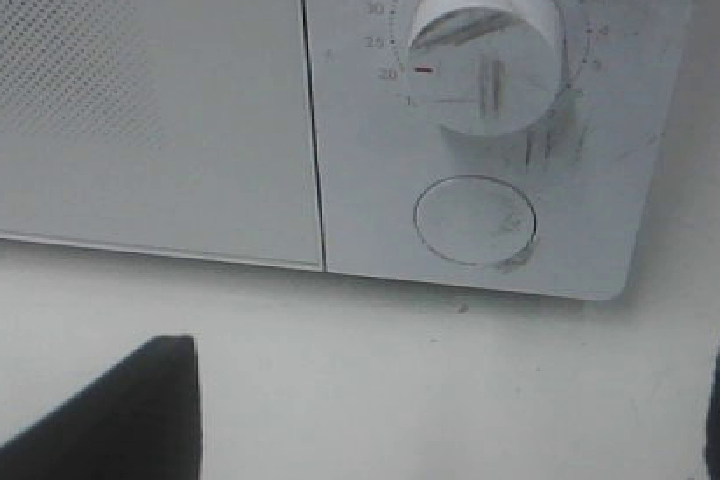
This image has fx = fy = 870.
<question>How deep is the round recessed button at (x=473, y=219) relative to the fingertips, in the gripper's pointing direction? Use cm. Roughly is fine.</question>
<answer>13 cm or so.</answer>
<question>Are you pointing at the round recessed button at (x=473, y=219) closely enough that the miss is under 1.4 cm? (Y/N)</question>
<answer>N</answer>
